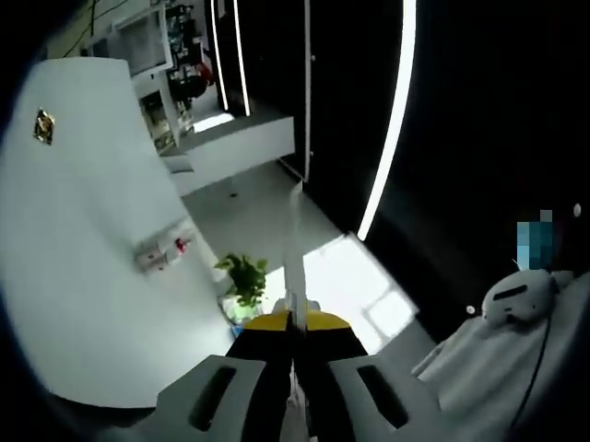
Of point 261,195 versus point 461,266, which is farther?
point 261,195

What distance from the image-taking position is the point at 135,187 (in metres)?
0.48

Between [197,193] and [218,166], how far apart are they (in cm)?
111.4

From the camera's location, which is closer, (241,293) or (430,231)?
(241,293)

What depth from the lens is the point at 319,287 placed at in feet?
8.46

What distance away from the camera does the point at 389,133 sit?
1.52 m

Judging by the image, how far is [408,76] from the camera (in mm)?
1010

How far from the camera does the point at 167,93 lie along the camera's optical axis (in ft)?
6.02

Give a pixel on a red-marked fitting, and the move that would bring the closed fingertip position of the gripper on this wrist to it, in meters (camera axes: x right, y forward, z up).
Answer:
(163, 251), offset (-0.314, 0.252, -0.023)

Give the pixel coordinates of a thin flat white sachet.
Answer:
(294, 275)

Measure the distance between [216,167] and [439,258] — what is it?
11.348ft

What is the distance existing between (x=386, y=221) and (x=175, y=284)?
2.73m

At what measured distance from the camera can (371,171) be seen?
259.7cm

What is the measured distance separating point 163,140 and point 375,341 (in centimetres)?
464.7

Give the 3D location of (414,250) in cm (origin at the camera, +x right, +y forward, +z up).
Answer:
(164.0, 239.5, -41.5)

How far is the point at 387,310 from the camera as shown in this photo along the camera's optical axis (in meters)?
2.32

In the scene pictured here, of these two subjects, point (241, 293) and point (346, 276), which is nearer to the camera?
point (241, 293)

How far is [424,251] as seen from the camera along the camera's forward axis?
223.5 cm

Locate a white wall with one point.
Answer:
(82,275)

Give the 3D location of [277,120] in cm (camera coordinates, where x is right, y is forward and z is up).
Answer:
(-33.8, 281.0, 159.9)

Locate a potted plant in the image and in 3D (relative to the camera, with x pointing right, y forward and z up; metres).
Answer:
(244, 275), at (-0.335, 1.160, -0.345)
